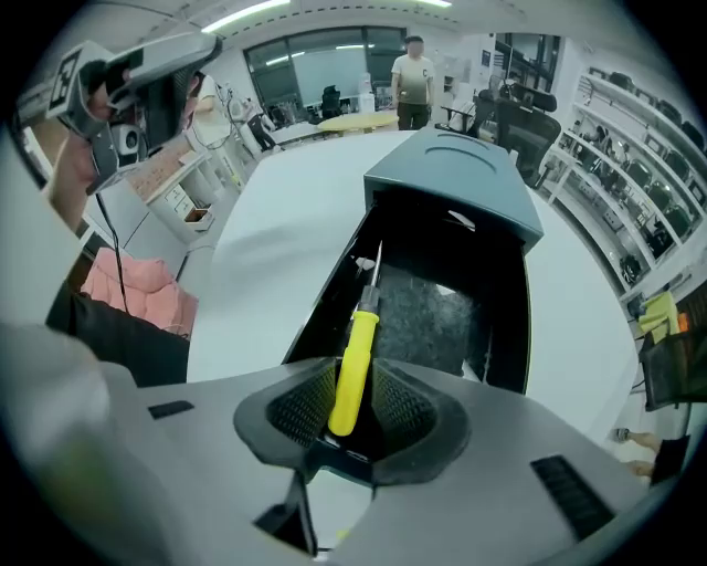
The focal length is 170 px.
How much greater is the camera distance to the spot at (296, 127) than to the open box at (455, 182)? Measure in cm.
282.4

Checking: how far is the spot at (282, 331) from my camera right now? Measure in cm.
14.1

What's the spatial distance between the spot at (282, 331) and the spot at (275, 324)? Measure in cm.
1.0

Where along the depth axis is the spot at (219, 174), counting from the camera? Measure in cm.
224.1

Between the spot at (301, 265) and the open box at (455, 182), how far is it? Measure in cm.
17.1

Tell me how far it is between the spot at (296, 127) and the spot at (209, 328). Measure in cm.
460.7

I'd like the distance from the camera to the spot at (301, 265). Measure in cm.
17.9

